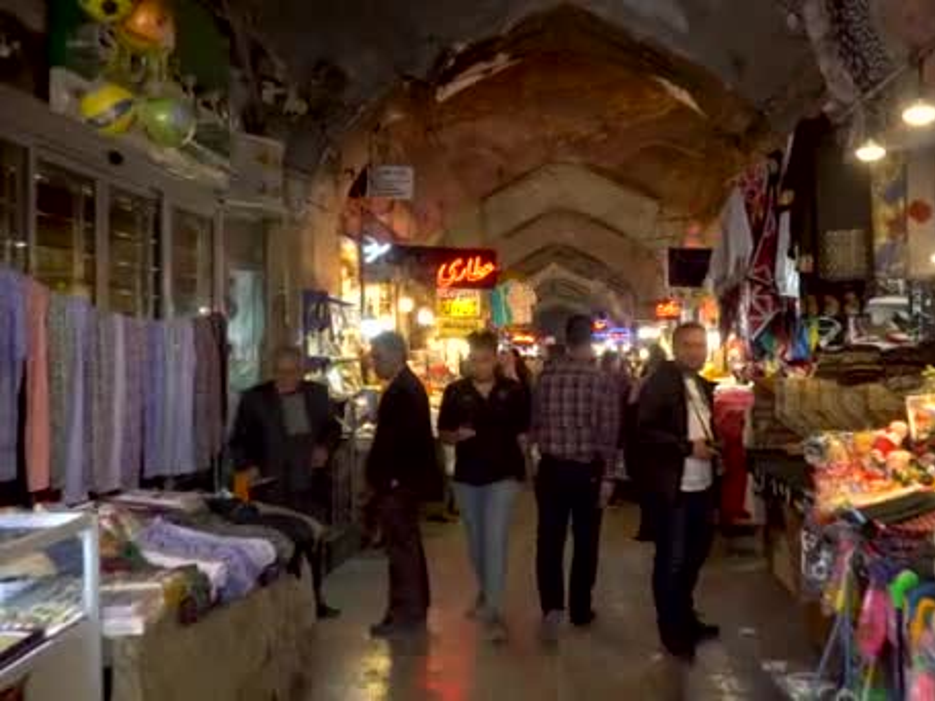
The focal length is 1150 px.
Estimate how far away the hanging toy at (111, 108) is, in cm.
526.2
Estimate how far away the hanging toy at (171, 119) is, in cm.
561.3
